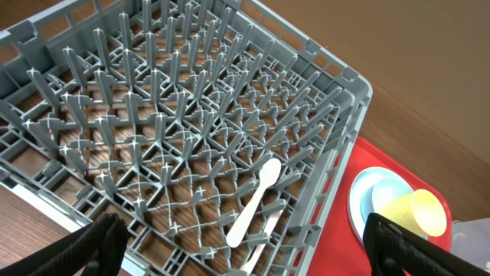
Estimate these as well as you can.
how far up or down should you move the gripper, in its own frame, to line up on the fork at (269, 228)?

Down: 21.2 cm.

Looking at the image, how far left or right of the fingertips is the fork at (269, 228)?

Right: 3.7 cm.

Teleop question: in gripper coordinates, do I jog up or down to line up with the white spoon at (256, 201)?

Down.

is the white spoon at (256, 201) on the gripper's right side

Yes.

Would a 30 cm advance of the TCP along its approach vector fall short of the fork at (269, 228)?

No.

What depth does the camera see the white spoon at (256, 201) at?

38.0 cm.

